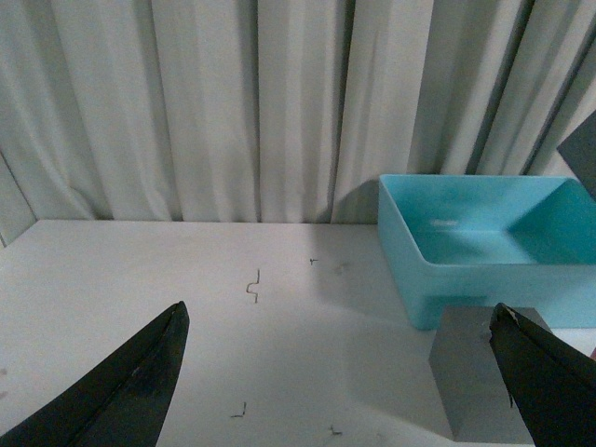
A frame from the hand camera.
[request] Guess how far pixel (193,91) is from the lens. [centimeters]
[reply] 50.5
[request] I want to know how far pixel (377,65) is from the camera. [centimeters]
[reply] 48.2
[request] Pixel (237,228) is further than pixel (333,290) by how much? [centimeters]
[reply] 13.0
[request] Depth estimate for pixel (443,179), please. [centimeters]
[reply] 58.0
